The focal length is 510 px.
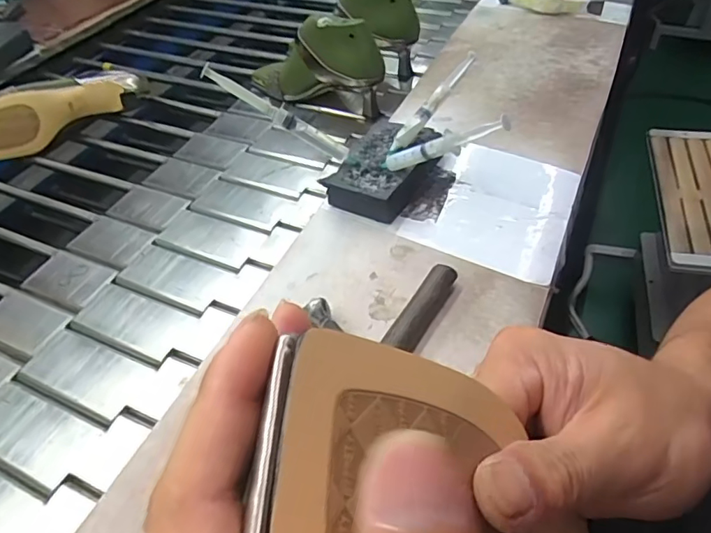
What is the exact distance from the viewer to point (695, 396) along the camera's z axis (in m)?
0.196

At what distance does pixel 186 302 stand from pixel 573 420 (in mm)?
461

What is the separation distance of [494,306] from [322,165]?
34.6 cm

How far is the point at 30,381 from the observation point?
0.522 meters

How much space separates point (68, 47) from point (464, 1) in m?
0.798

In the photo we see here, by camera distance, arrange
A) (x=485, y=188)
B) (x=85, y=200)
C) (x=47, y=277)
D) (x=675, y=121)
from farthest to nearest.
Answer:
(x=675, y=121), (x=85, y=200), (x=47, y=277), (x=485, y=188)

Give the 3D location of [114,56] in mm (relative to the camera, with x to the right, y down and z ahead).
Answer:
(-462, -408, 1023)

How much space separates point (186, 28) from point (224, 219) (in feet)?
2.071

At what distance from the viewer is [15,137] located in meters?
0.771

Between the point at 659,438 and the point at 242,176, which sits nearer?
the point at 659,438

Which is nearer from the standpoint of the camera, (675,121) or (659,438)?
(659,438)

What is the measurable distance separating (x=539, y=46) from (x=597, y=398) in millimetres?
695

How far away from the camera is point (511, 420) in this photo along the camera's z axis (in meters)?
0.180

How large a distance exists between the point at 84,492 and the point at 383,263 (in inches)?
12.24

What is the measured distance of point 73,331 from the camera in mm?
557

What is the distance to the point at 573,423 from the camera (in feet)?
0.591

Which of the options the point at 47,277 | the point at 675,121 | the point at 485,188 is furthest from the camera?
the point at 675,121

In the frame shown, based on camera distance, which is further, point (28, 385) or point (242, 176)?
point (242, 176)

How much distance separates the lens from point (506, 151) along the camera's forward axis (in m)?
0.583

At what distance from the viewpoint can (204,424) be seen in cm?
12.2

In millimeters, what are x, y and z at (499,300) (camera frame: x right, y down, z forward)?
(129, 30, 451)

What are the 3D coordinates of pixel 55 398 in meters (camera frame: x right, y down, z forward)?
(-0.273, 0.120, 0.506)

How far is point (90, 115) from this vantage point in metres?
0.804
